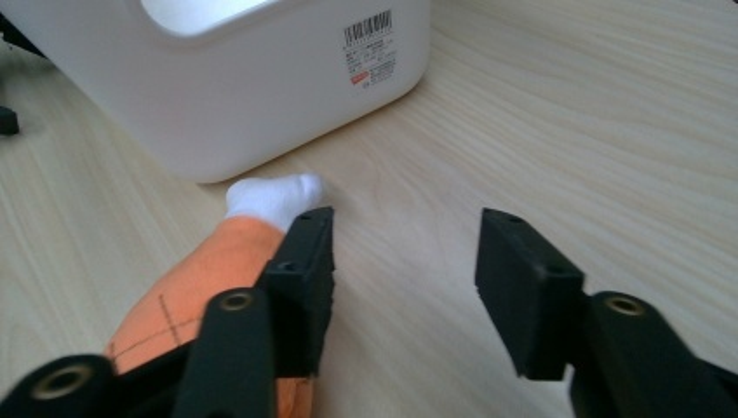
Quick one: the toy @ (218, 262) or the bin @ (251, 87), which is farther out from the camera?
The more distant is the bin.
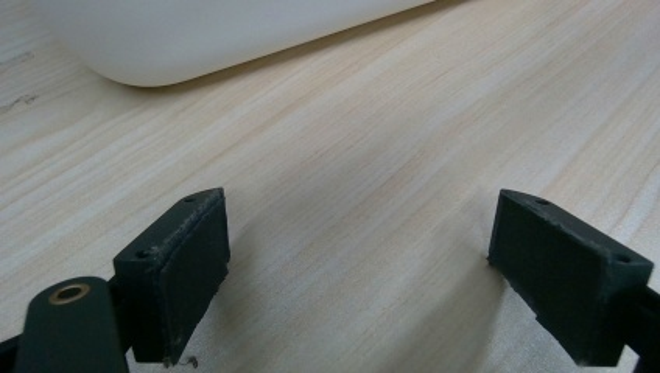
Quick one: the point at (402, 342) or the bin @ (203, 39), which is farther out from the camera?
The more distant is the bin @ (203, 39).
